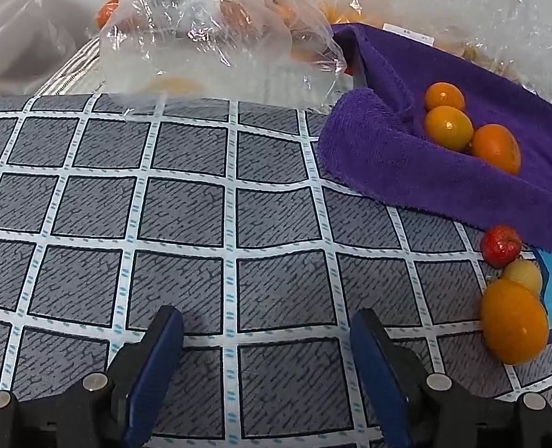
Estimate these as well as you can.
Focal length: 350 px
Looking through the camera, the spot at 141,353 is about 8.3 cm away.
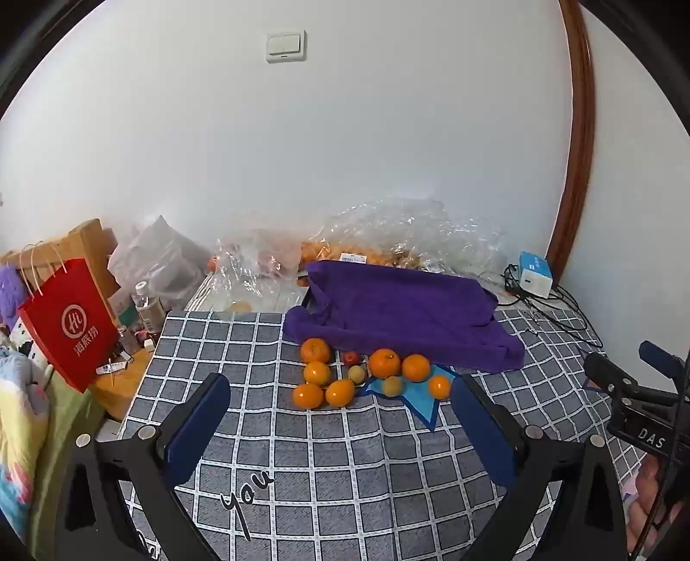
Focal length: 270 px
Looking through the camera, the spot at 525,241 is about 63.4 cm away.
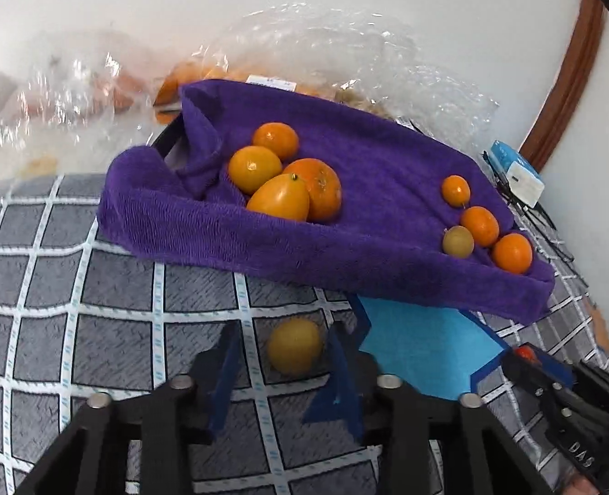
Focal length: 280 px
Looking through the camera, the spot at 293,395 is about 11.2 cm away.
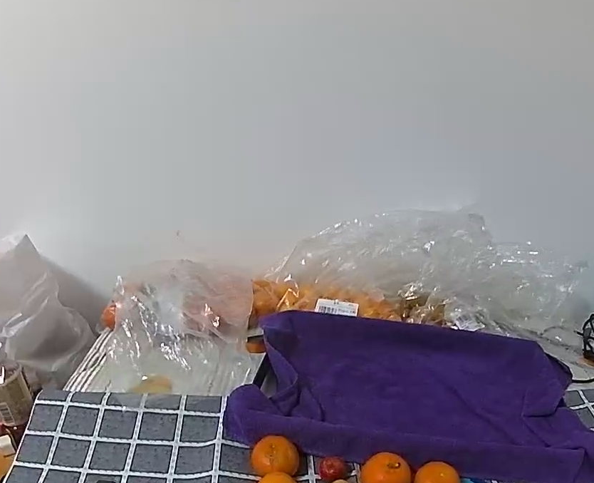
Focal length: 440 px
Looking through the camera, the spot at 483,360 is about 49.4 cm away.
